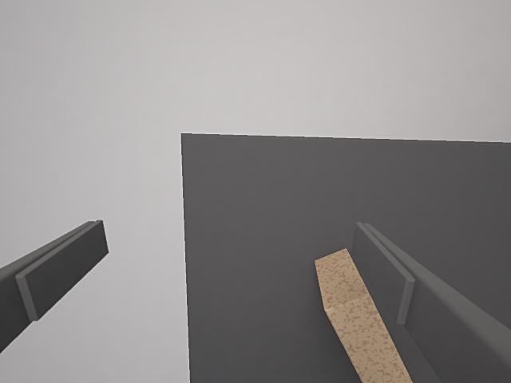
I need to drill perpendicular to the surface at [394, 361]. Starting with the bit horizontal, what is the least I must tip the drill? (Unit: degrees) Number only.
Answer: 89
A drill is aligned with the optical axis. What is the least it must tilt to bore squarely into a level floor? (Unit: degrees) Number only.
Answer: 15
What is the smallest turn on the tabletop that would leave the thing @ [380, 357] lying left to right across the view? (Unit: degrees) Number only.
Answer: 62
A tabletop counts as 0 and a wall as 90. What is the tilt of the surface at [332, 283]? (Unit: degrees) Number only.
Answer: 90
